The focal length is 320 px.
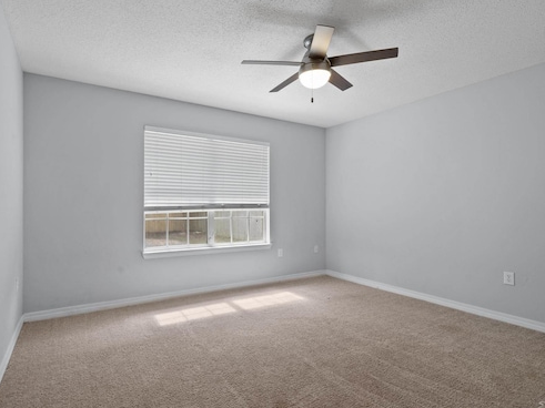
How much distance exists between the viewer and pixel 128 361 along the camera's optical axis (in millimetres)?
2352

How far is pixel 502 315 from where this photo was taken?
3526 mm

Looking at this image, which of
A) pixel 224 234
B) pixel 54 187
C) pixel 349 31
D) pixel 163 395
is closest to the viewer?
pixel 163 395

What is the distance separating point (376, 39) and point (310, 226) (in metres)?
3.18

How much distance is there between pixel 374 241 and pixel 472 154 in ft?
5.48

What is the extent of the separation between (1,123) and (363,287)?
177 inches

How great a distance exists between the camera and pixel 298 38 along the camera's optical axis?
8.56 ft

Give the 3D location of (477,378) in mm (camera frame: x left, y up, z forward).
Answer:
(-1392, -1197, 2341)

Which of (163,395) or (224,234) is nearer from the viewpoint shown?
(163,395)

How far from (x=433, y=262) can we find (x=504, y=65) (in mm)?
2225

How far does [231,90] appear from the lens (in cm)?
367

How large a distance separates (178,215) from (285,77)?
2158 millimetres

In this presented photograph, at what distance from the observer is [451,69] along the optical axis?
3315 millimetres

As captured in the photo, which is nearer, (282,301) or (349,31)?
(349,31)

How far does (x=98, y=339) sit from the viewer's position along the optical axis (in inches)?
107

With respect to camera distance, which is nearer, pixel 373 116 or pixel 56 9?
pixel 56 9

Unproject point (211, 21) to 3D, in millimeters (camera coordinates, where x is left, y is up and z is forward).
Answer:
(464, 1369, 2334)

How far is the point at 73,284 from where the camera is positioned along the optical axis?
3.28 metres

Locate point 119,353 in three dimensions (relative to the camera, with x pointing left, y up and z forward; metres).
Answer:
(1.25, -1.21, 2.49)

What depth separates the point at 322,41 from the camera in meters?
2.27

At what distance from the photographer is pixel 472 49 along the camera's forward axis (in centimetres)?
291

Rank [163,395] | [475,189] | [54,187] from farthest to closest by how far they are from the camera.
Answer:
[475,189]
[54,187]
[163,395]

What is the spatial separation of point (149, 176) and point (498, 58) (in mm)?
3779
